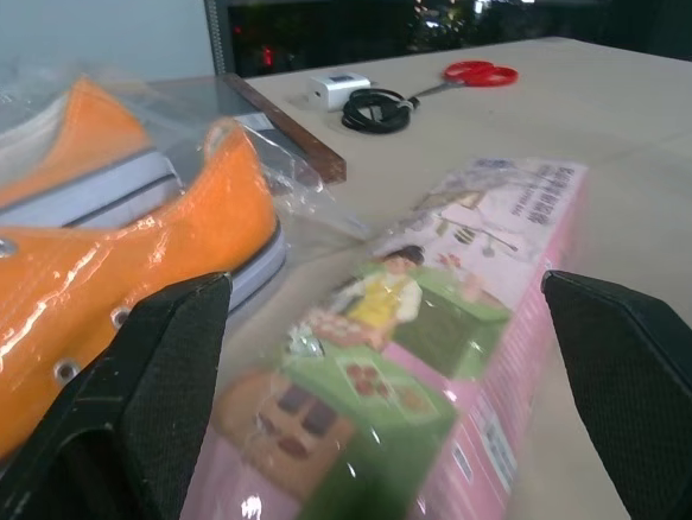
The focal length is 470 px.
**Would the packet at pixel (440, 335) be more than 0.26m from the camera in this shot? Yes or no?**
No.

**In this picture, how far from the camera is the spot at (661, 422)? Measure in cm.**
6.4cm.

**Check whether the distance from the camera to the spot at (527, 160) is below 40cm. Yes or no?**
Yes.

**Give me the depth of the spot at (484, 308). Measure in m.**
0.136m.

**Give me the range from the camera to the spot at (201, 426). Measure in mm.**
90mm.

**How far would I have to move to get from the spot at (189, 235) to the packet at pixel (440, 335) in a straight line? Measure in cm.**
9.6cm.

